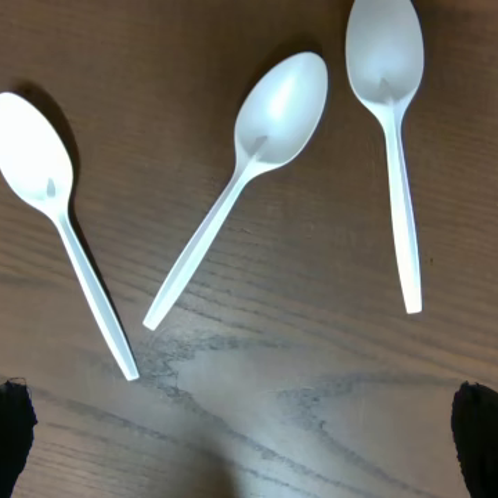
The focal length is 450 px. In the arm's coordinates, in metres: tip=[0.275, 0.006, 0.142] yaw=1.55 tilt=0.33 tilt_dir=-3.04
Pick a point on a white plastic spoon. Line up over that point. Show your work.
White plastic spoon: at (278, 118)
Going straight down, the gripper lands at: (246, 275)
Error right in the image ≈ 0.015 m
Error up in the image ≈ 0.081 m
Image right, in the arm's axes = (cos(yaw), sin(yaw)) = (cos(1.55), sin(1.55)) = (0.021, 1.000)
Image up, in the arm's axes = (-sin(yaw), cos(yaw)) = (-1.000, 0.021)
Move = error right × image right + error up × image up = 0.015 × (0.021, 1.000) + 0.081 × (-1.000, 0.021) = (-0.081, 0.017) m
Goal = tip + move = (0.275, 0.006) + (-0.081, 0.017) = (0.194, 0.023) m
Distance to move = √((-0.081)² + 0.017²) = 0.083 m
Lined up before the move (within 0.02 m)? 0.083 ≥ 0.02, so no
